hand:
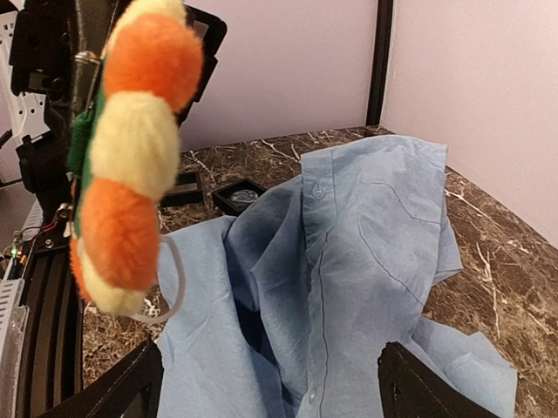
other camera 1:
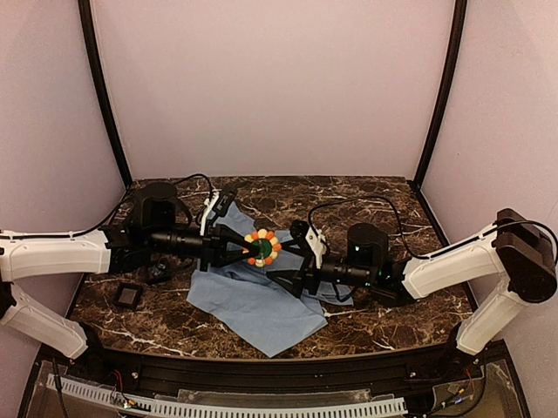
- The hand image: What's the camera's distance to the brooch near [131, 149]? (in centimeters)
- Depth: 3.6 centimeters.
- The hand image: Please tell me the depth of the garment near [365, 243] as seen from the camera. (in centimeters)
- 18.6 centimeters, roughly.
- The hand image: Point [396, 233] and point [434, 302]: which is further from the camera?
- Point [434, 302] is farther.
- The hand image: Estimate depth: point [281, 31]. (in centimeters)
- Estimated at 58.8 centimeters.
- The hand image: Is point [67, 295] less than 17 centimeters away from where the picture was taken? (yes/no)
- no
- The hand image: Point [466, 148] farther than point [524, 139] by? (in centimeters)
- Approximately 13.9 centimeters.
